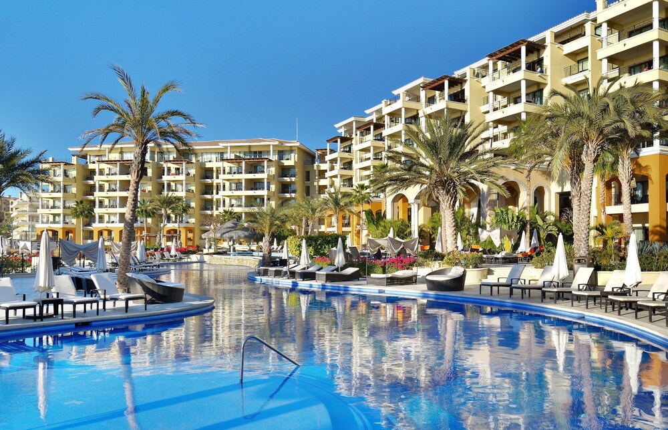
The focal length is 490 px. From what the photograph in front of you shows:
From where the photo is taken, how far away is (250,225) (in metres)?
41.6

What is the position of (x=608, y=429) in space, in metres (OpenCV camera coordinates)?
(3.04, 2.38, 5.47)

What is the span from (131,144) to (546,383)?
264ft

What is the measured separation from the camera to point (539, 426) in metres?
5.56

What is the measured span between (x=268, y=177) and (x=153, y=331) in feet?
212

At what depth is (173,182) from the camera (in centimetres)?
7844

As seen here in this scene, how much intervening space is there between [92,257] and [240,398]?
75.5ft

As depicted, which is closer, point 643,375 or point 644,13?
point 643,375

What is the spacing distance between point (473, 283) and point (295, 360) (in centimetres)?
1464

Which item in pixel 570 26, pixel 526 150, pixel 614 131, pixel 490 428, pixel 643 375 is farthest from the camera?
pixel 570 26

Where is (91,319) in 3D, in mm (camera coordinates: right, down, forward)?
(-5919, 2540, 12008)

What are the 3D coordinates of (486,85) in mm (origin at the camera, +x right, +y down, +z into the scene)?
(12850, -10910, 41469)

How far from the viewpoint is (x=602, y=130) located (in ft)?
61.7

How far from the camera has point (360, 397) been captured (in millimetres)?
6676

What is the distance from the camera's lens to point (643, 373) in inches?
306

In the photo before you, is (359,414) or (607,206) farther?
(607,206)

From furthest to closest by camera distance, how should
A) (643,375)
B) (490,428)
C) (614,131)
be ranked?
1. (614,131)
2. (643,375)
3. (490,428)

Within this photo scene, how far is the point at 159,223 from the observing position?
74.1m

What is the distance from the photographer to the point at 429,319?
13164mm

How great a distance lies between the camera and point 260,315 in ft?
45.9

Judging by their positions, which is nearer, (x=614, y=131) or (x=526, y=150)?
(x=614, y=131)

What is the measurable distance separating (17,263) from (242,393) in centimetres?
2867

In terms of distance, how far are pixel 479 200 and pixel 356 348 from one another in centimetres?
3077
